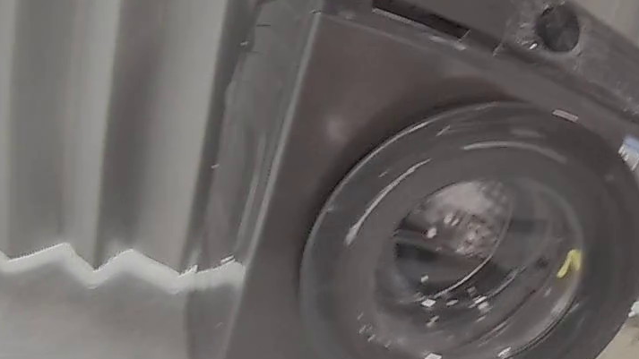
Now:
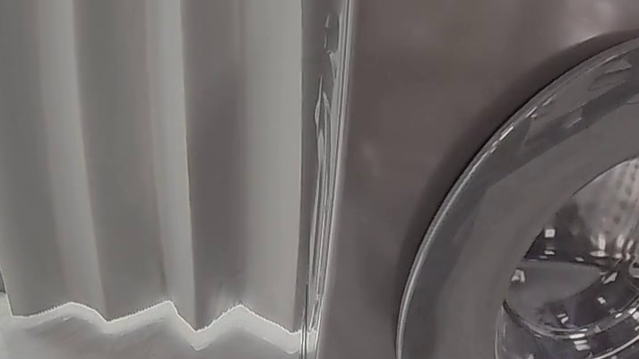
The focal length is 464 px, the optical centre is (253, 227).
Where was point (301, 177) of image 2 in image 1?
[203, 143]
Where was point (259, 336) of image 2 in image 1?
[145, 276]
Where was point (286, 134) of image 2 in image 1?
[194, 105]
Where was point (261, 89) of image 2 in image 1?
[177, 64]
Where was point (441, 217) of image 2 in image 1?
[343, 188]
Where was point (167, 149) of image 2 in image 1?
[86, 105]
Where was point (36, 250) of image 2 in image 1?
out of view
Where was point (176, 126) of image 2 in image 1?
[99, 86]
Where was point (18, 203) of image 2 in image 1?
out of view
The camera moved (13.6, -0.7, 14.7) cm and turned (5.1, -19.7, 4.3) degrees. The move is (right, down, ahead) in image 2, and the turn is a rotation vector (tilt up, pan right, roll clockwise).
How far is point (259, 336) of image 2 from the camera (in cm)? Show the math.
Match in image 1: (145, 276)
Lens distortion: small
Corrected for the turn = (145, 276) rotated by (-5.1, 19.7, -4.3) degrees = (312, 319)
Parallax in x = 312 - 259 = 53 px
Pixels from centre = 312 - 253 = 59 px
Depth = (focal length * move right - pixels from centre * move ahead) / parallax = (464 * 13.6 - 59 * 14.7) / 53 = (6310.4 - 867.3) / 53 = 5443.1 / 53 = 102.7 cm
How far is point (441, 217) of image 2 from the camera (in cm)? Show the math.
Match in image 1: (343, 188)
Lens distortion: too large to triangulate
Estimated depth: about 30.4 cm
